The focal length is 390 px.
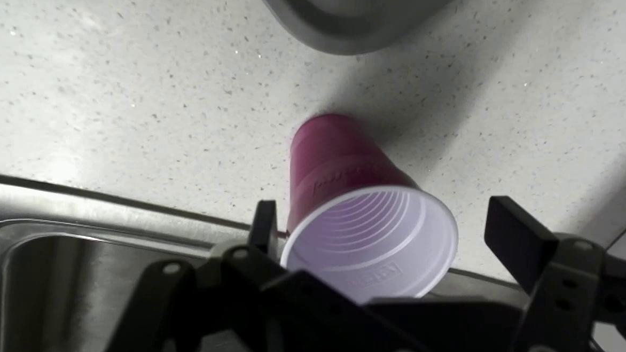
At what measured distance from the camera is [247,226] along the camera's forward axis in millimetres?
326

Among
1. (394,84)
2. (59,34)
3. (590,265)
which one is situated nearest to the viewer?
(590,265)

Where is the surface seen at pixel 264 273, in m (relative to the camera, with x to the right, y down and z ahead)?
(-0.013, 0.026, 0.106)

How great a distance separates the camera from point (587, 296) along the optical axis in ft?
0.296

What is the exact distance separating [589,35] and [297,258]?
0.255 meters

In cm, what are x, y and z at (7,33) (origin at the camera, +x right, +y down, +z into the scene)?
(-17.3, -8.0, 21.9)

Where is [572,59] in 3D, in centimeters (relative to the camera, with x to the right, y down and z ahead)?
(18.6, -8.4, 28.5)

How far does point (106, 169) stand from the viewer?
27.6cm

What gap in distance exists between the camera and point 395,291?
21.6 centimetres

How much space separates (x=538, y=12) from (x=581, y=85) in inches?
3.03

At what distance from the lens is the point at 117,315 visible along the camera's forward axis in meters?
0.377

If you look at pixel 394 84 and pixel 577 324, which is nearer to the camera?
pixel 577 324

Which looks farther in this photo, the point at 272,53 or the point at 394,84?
the point at 394,84

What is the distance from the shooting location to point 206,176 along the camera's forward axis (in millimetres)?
291

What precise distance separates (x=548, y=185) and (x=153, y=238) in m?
0.345

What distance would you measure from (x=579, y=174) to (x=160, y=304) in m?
0.377

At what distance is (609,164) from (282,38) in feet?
1.012

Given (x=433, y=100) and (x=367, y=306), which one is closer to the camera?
(x=367, y=306)

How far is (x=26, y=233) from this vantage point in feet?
0.967

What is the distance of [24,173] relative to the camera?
269mm

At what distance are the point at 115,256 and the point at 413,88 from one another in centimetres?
27.6

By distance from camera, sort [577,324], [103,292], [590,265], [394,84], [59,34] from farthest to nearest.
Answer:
[103,292] → [394,84] → [59,34] → [590,265] → [577,324]

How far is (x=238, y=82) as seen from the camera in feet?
0.835
